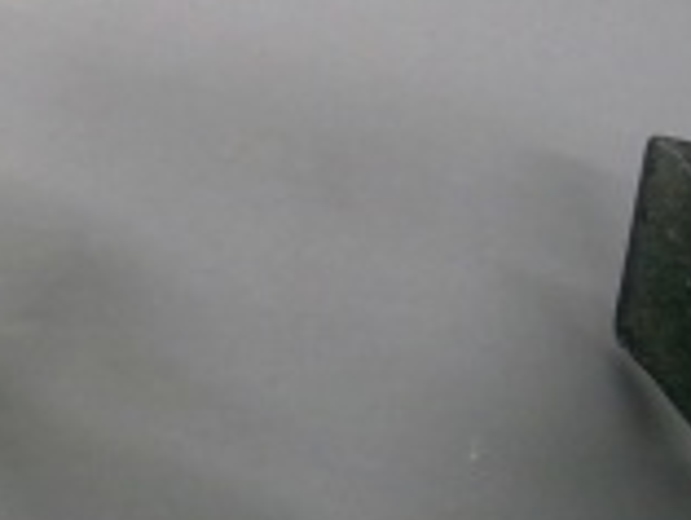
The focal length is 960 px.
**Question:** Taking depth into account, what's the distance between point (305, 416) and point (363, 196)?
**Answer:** 2.8 centimeters

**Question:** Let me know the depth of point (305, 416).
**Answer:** 10.7 centimeters

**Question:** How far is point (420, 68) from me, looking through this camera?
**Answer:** 12.7 centimeters

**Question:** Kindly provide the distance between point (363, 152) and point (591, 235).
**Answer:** 2.9 centimeters

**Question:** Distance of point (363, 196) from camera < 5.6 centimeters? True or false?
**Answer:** false

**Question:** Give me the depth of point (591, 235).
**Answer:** 11.9 centimeters

